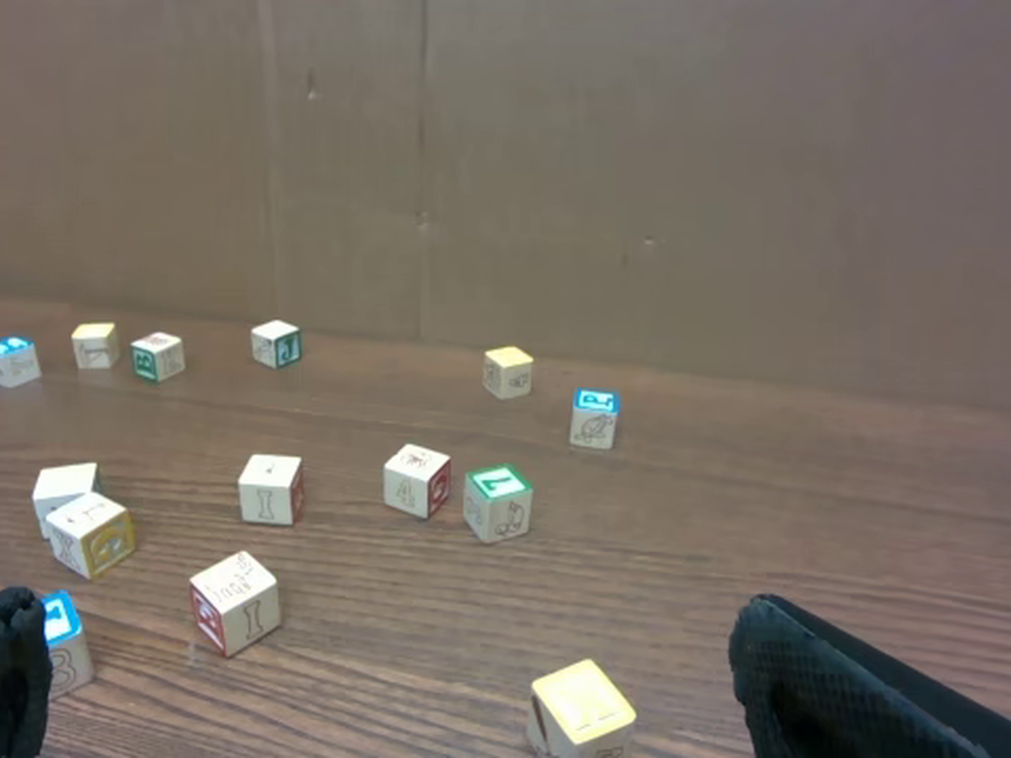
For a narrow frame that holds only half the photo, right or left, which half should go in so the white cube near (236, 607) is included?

left

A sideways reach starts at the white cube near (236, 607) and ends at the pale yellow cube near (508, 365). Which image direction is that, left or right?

right

